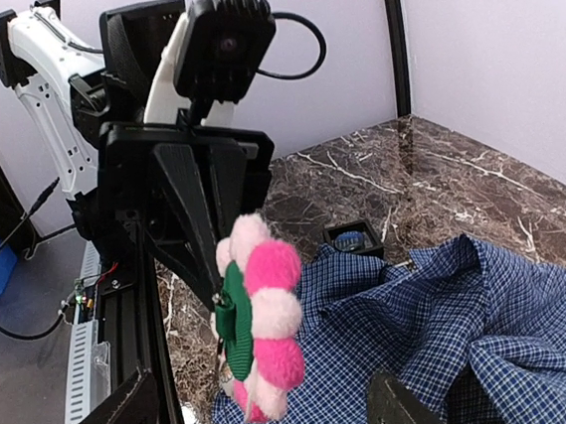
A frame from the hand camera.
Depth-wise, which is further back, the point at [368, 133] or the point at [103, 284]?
point at [368, 133]
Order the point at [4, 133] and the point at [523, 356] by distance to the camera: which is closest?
point at [523, 356]
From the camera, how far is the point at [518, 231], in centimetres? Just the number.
42.2
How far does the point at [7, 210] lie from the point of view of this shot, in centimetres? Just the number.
57.8
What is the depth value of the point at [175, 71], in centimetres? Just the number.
14.2
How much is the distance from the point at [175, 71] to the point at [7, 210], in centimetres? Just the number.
70.8
